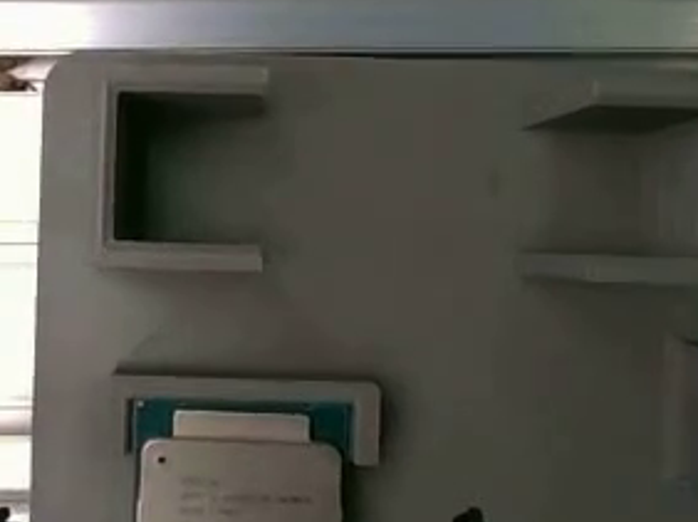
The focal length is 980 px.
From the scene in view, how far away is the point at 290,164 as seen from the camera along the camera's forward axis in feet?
0.73

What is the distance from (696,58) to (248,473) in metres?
0.14

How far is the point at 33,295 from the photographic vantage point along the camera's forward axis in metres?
0.22

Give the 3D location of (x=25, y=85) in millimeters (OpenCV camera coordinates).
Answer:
(-75, -41, 219)

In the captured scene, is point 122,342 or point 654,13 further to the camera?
point 654,13

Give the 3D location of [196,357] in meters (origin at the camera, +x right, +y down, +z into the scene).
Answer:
(-0.034, 0.022, 0.220)

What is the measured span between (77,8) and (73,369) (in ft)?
0.27

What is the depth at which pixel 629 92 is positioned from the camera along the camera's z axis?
0.634 feet

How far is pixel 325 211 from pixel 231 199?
0.02 metres

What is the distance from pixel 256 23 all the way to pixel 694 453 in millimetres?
135

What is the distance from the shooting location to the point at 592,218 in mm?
233

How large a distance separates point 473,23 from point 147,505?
13.1cm

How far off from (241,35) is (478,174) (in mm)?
62

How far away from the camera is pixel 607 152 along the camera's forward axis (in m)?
0.23

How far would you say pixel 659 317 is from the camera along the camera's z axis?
236mm

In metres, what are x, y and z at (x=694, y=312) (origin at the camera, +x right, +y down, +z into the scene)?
(0.076, 0.011, 0.238)

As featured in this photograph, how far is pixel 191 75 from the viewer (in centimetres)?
18.0

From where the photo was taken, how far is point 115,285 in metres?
0.22

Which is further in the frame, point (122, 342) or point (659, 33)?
point (659, 33)

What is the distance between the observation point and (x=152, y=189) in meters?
0.22
